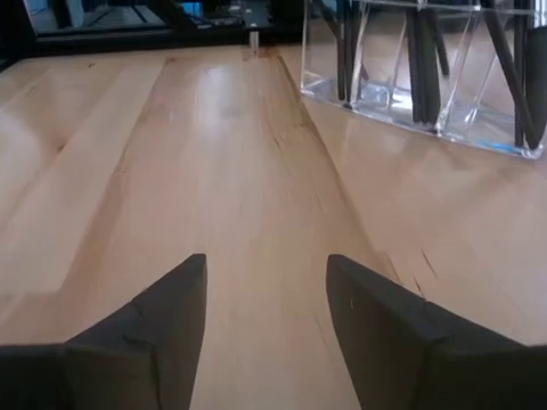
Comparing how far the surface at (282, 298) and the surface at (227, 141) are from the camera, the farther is the surface at (227, 141).
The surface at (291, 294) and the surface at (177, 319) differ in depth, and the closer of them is the surface at (177, 319).
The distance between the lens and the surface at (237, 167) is 23.2 cm.
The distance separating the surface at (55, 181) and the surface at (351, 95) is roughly 23.1 cm.
